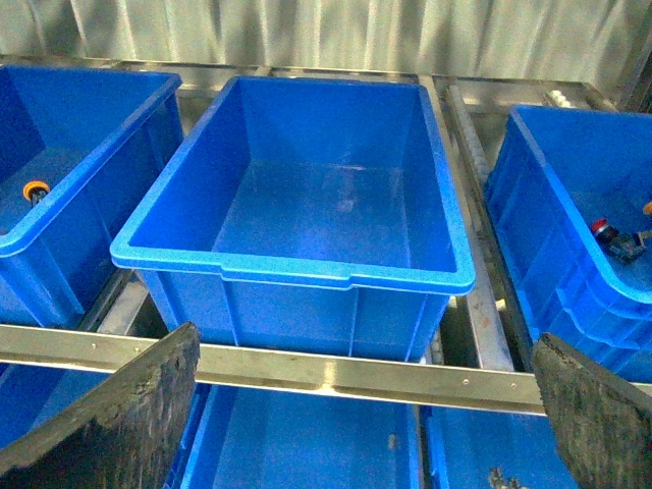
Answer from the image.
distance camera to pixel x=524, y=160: 59.0 centimetres.
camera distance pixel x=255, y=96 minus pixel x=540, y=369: 67.9 centimetres.
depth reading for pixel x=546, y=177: 50.6 centimetres.
